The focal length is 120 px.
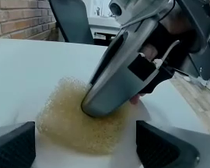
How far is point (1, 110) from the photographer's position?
0.396 ft

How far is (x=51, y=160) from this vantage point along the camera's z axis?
0.089 m

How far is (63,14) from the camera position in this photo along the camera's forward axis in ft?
2.111

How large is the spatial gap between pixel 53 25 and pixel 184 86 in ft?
6.819

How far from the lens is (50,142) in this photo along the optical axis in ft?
0.334

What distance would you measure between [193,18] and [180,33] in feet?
0.088

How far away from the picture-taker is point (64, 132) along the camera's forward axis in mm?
121

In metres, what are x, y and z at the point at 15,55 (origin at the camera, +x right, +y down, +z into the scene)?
(-0.236, -0.070, 0.253)

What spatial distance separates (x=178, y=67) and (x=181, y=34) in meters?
0.041

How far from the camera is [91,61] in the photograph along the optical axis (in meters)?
0.288

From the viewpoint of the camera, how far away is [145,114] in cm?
16.1

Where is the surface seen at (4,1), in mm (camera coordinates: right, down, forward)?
(-443, -360, 328)

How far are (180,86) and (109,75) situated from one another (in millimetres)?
2099

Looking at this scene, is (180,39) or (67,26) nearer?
(180,39)

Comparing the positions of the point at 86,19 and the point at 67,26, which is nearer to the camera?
the point at 67,26

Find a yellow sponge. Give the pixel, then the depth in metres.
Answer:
(68, 120), 0.124 metres

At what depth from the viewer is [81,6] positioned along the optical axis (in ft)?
2.953

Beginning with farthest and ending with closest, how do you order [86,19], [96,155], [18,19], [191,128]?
[86,19] → [18,19] → [191,128] → [96,155]
